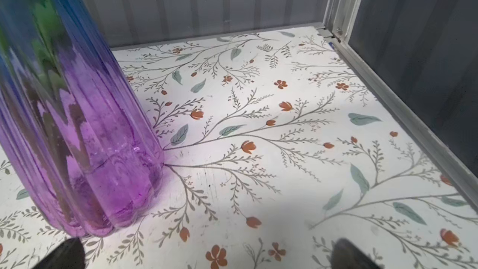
If I want the fingers aimed exactly at the blue-to-purple vase @ (78, 139), how do I shift them without going forward? (Unit: centimetres) Positive means left and up.
+7.5, +0.4
Moving forward 4 centimetres along where it's aimed, does the hand stay short of the blue-to-purple vase @ (78, 139)? Return a boolean.
true
